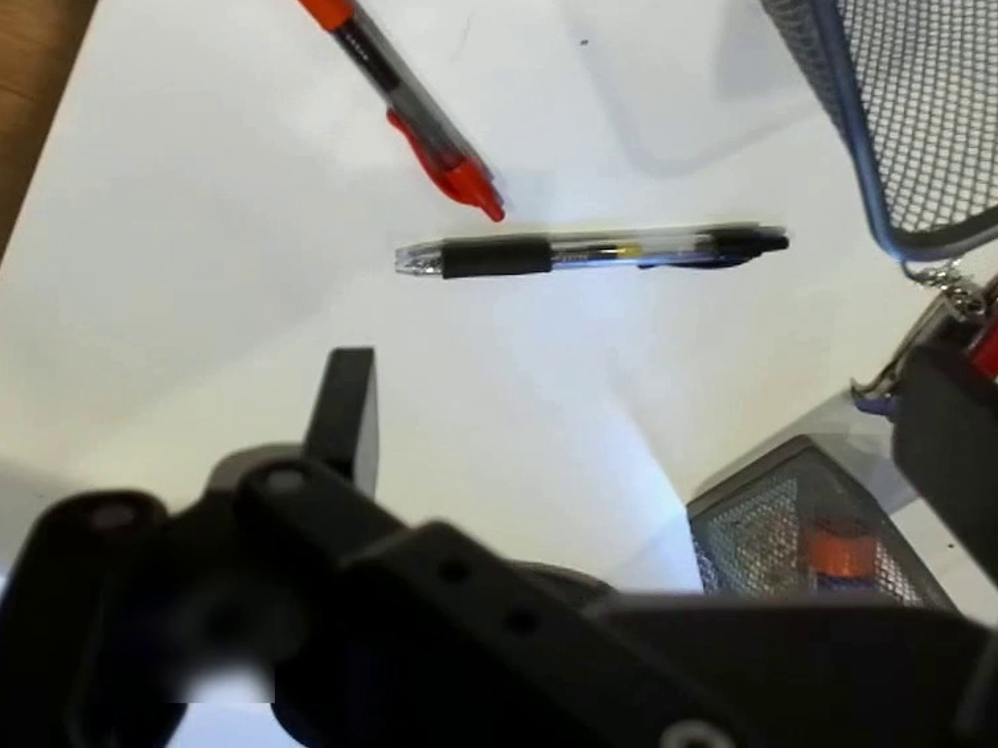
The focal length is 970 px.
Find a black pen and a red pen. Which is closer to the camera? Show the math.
Black pen: at (595, 251), depth ≈ 34.5 cm
Red pen: at (357, 41), depth ≈ 28.3 cm
Compare the depths: 28.3 < 34.5
Closer: red pen
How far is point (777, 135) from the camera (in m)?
0.332
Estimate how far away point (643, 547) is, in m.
0.477
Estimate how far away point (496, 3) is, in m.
0.290
